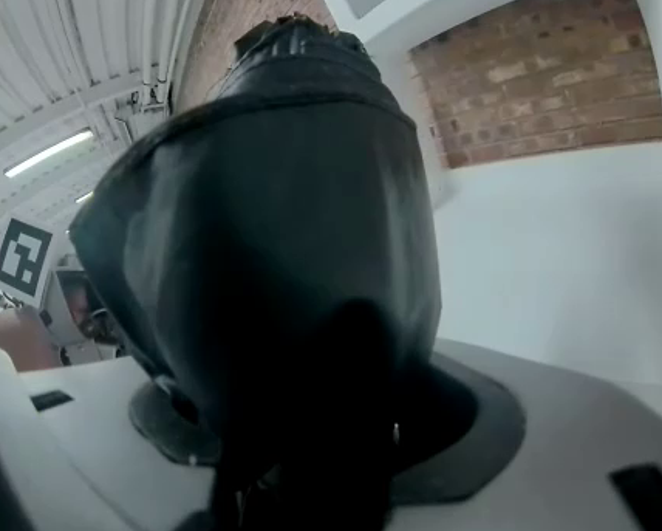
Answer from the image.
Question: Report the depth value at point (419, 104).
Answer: 671 mm

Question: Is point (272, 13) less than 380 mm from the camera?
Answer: no

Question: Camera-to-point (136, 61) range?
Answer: 1385 mm

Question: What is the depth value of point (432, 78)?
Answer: 582 mm

